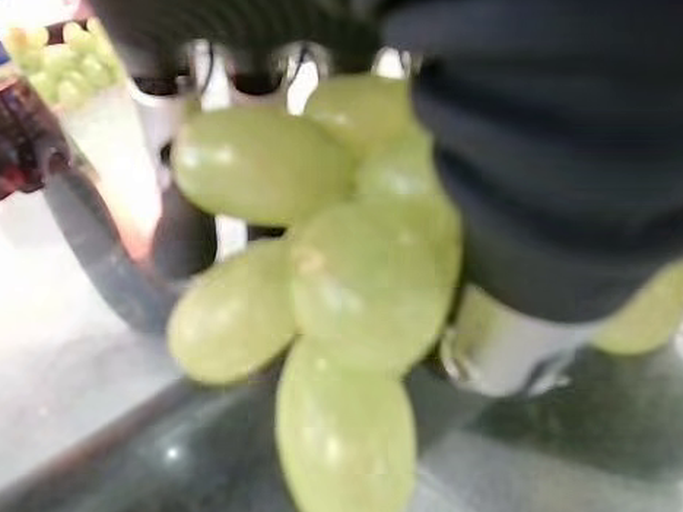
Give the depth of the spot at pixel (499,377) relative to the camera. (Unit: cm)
Roughly 8.5 cm.
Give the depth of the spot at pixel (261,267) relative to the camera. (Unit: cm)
Roughly 9.4 cm.
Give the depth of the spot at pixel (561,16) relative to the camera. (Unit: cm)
Roughly 4.5 cm.
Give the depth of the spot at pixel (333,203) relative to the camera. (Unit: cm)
Roughly 9.1 cm.
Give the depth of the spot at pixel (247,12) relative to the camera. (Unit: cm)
Roughly 7.3 cm.
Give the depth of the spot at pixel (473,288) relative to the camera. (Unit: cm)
Roughly 7.9 cm.
